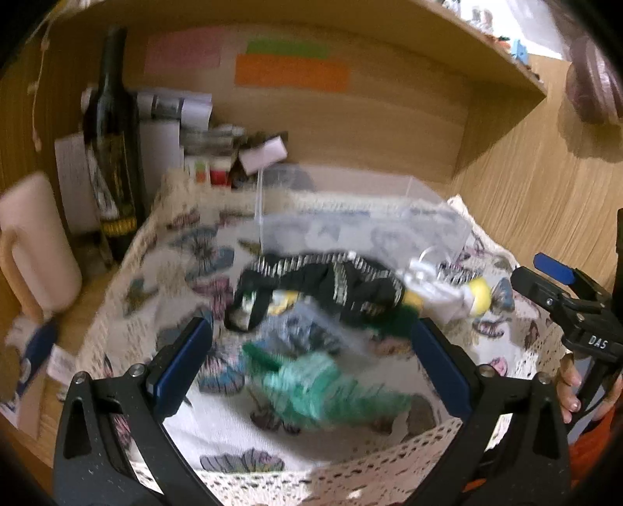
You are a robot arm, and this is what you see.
Roughly how far is the point at (182,363) from the point at (289,114) in the actual scene? -> 42.7 cm
From the camera, how far is the point at (160,405)? -> 5.3 cm
Compute the depth of the point at (387,424) in camera coordinates. -> 12.8 cm
the point at (505,262) further than 20 cm from cam
True or false? -> true
How far is the point at (206,163) from where the picture was taken? -> 29.6 cm
Of the point at (289,114) and the point at (193,128), which has the smaller depth? -> the point at (193,128)
If I drew a straight line from the point at (505,262) to the point at (206,163), how long would it be? -> 47.3 cm
What's the depth of the point at (182,363) in this frame? -> 7.2 cm
